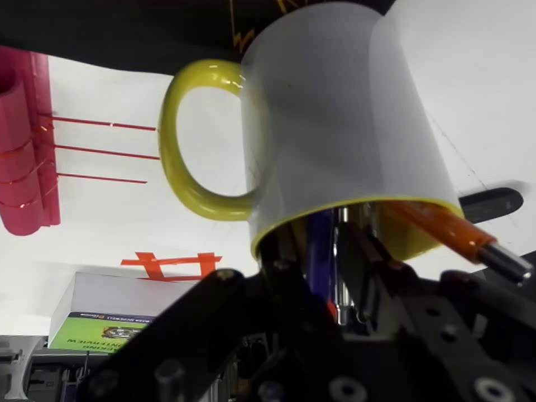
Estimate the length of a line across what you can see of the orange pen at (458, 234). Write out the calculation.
Physical size: about 1.0 cm
Opposite edges: (450, 249), (467, 220)
Size in pixels = sqrt((467 - 450)^2 + (249 - 220)^2) = 34 px
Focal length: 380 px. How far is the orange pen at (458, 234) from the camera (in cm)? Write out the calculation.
Depth = focal length * physical size / size in pixels = 380 * 1.0 / 34 = 11.2 cm
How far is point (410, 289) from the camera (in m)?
0.109
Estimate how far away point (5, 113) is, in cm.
18.1
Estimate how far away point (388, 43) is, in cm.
16.1
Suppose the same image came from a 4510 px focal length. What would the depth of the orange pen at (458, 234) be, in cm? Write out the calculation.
Depth = focal length * physical size / size in pixels = 4510 * 1.0 / 34 = 132.6 cm
